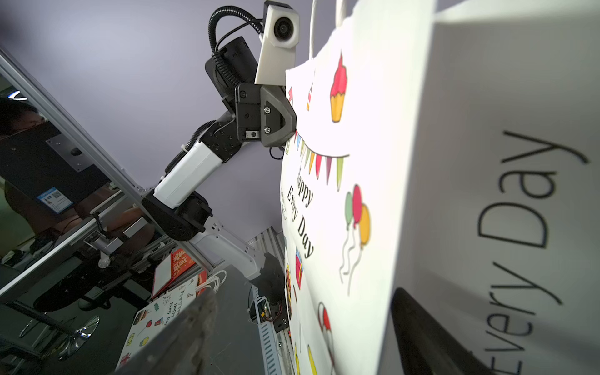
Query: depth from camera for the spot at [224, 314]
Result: 0.690 m
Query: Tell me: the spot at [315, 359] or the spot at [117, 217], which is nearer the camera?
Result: the spot at [315, 359]
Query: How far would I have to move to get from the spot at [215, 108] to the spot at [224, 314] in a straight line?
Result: 0.633 m
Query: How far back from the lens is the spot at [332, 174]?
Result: 0.122 m
